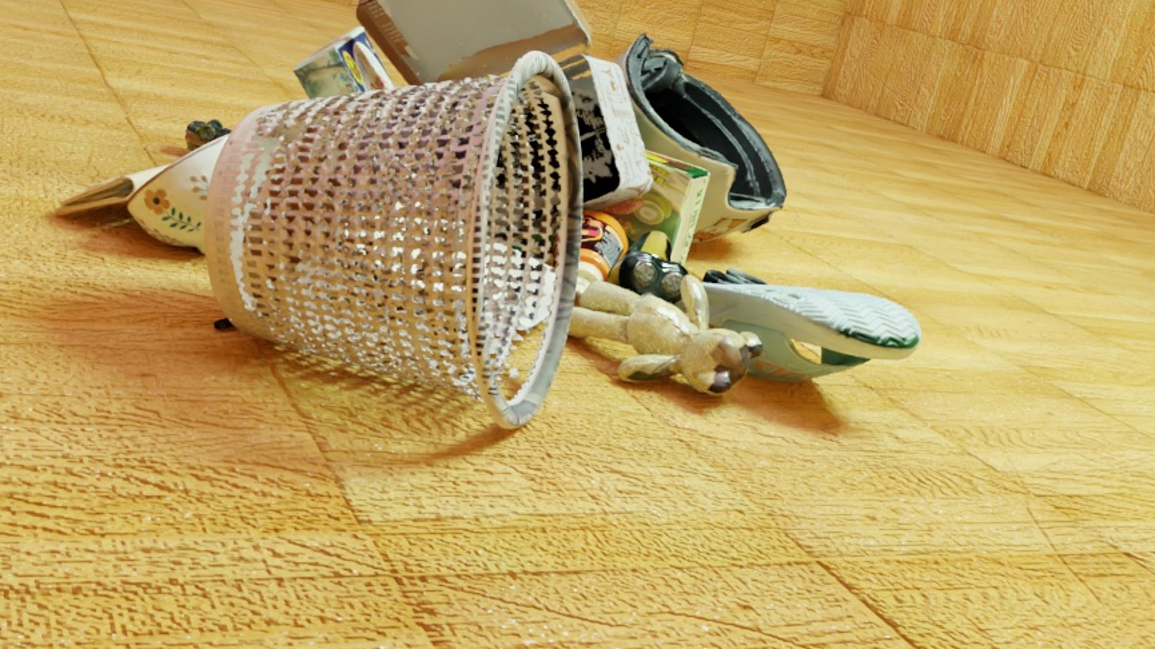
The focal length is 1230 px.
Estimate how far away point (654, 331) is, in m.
0.87
